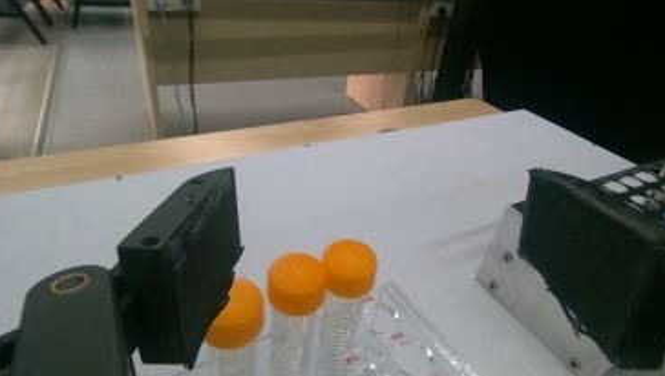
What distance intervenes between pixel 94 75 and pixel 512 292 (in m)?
2.707

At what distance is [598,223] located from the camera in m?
0.079

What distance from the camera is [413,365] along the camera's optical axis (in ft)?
0.558

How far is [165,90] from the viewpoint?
162.4cm

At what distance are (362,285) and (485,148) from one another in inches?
16.51

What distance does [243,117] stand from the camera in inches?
80.15

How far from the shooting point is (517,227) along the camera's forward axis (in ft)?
0.878

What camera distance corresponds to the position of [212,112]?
205.1 cm

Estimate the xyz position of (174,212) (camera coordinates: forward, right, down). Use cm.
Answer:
(7.6, -3.0, 0.5)

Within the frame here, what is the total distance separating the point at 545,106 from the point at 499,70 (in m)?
0.249

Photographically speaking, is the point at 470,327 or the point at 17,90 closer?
the point at 470,327

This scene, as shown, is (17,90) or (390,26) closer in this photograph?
(390,26)

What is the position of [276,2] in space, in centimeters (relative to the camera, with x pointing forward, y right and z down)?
(145.4, -20.5, -68.4)

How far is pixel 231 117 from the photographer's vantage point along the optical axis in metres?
2.020

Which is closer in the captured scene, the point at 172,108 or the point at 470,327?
the point at 470,327

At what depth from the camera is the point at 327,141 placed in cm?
47.9

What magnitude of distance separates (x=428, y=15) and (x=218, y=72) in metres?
0.937
